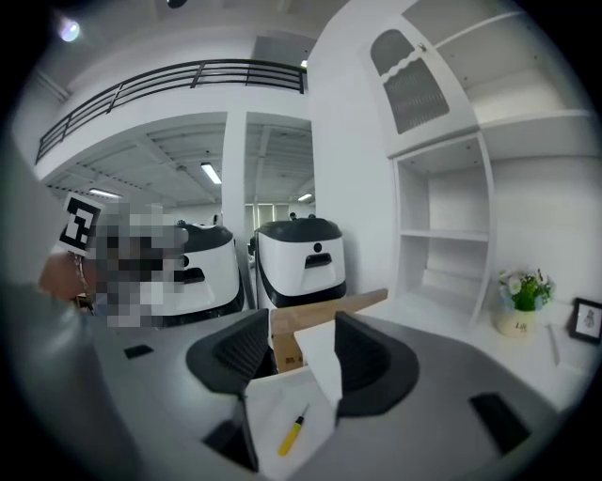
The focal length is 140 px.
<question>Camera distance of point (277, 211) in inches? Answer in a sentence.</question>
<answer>From the lens, point (277, 211) is about 231.0 in away.</answer>
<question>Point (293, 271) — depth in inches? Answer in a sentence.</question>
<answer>Point (293, 271) sits 27.9 in from the camera.</answer>
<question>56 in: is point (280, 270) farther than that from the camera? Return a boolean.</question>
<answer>False</answer>
